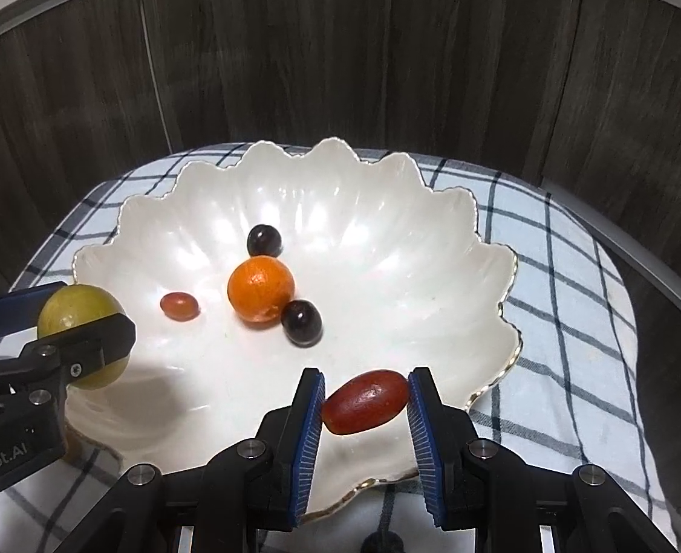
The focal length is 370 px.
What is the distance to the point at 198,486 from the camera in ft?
0.22

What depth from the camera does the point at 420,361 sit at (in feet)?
0.72

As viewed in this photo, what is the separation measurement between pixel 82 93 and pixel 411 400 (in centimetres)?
59.6

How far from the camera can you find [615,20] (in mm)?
265

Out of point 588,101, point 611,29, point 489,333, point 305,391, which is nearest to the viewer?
point 305,391

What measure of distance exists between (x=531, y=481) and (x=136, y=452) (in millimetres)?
171

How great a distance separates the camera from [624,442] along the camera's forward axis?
0.17 metres

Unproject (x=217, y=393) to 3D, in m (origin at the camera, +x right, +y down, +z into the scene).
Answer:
(-0.077, 0.072, 0.215)

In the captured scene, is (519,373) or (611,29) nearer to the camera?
(519,373)

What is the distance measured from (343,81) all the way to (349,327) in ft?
1.87

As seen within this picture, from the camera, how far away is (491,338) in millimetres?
180

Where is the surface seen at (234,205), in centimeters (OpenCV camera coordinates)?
(-9.0, -5.9, 30.3)

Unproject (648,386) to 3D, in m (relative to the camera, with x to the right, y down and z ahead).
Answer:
(0.469, 0.171, 0.410)

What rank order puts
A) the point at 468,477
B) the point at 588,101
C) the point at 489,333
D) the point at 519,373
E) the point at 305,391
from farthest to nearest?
1. the point at 588,101
2. the point at 519,373
3. the point at 489,333
4. the point at 305,391
5. the point at 468,477

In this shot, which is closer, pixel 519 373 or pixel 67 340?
pixel 67 340

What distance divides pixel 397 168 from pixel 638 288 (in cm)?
39.1

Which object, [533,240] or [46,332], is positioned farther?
[533,240]

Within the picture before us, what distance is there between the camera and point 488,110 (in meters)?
0.51

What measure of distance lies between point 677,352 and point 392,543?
486mm

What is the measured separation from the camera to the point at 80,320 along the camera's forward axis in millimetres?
126

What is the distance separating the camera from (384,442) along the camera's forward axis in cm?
17.7

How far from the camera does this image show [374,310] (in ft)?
0.84

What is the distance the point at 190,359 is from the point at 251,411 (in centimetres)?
5.9
